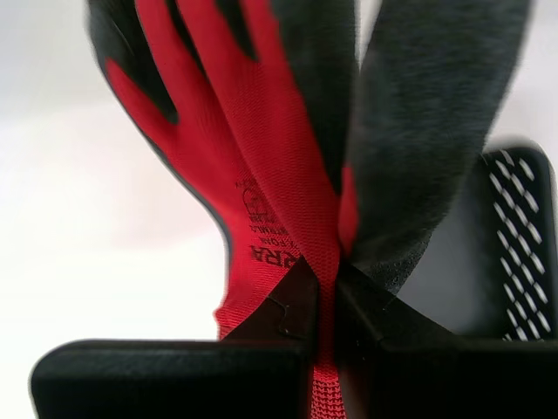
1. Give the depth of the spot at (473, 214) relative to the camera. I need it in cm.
27.7 cm from the camera.
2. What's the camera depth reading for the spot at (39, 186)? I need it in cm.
The spot at (39, 186) sits about 25.7 cm away.
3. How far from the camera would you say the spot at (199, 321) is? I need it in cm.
Close to 28.5 cm.
